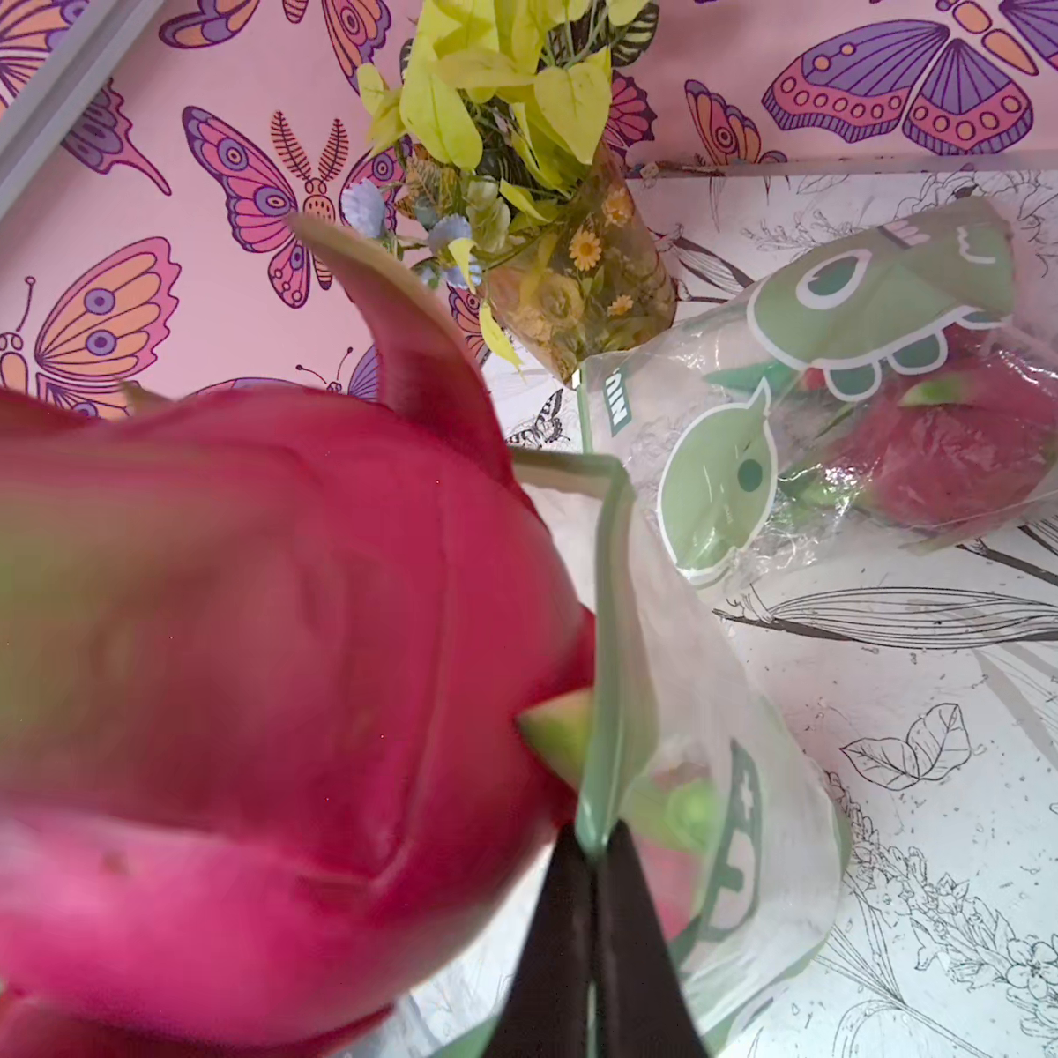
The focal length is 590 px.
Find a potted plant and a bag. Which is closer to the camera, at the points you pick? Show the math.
Potted plant: pixel (514, 192), depth: about 42.9 cm
Bag: pixel (861, 391), depth: about 32.1 cm
Compare the depths: 32.1 < 42.9
Closer to the camera: bag
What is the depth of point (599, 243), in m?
0.46
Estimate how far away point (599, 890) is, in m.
0.08
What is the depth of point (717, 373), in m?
0.41
